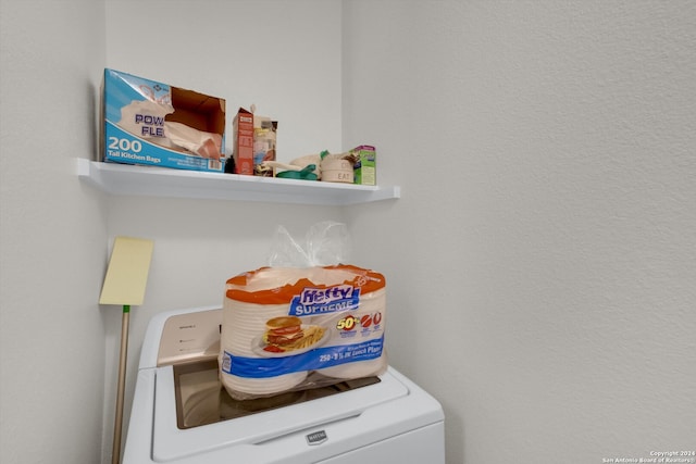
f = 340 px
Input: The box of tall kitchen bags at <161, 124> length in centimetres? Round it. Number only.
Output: 34
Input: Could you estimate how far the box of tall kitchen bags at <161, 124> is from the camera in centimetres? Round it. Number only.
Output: 89
